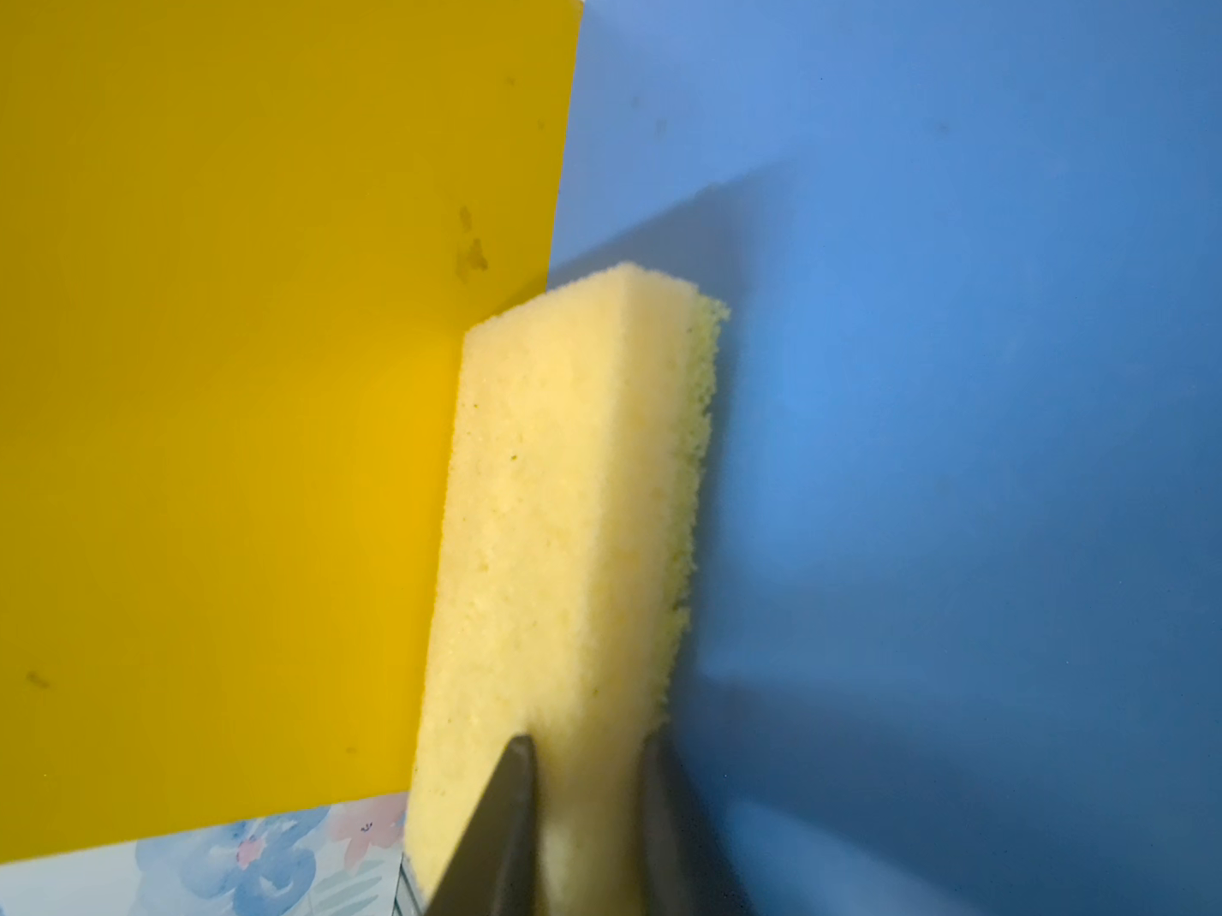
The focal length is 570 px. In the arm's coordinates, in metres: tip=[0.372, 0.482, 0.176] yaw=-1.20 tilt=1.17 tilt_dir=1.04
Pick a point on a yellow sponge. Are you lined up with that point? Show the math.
Yellow sponge: at (576, 502)
Spot straight below the gripper: (582, 767)
Gap right in the image ≈ 0.016 m
Gap up in the image ≈ 0.037 m
Image right, in the arm's axes = (cos(yaw), sin(yaw)) = (cos(-1.20), sin(-1.20)) = (0.362, -0.932)
Image up, in the arm's axes = (-sin(yaw), cos(yaw)) = (0.932, 0.362)
Move = gap right * image right + gap up * image up = 0.016 * (0.362, -0.932) + 0.037 * (0.932, 0.362) = (0.040, -0.002) m
Target = tip + move = (0.372, 0.482) + (0.040, -0.002) = (0.412, 0.480) m
Length of the move = sqrt(0.040^2 + (-0.002)^2) = 0.040 m
Lined up (within 0.02 m)? 0.040 >= 0.02, so no
